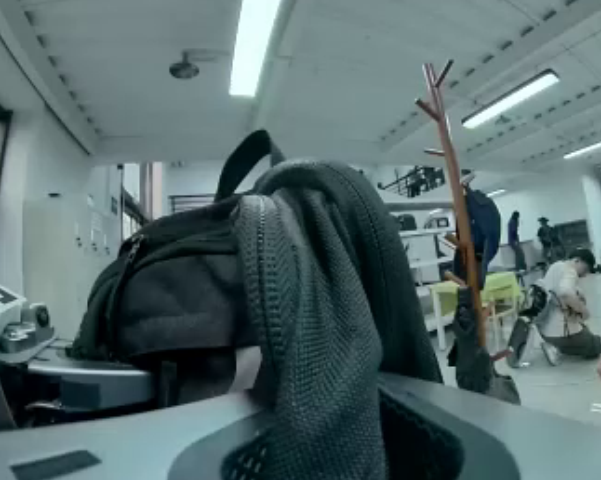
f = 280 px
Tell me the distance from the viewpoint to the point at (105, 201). 3.39 m
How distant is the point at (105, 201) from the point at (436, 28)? 4.11 m
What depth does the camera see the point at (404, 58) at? 2.15 m
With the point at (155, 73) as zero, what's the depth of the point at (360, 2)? -0.59 m
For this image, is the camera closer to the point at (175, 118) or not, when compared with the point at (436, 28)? Nope
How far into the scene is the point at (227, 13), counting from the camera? 1.67 m
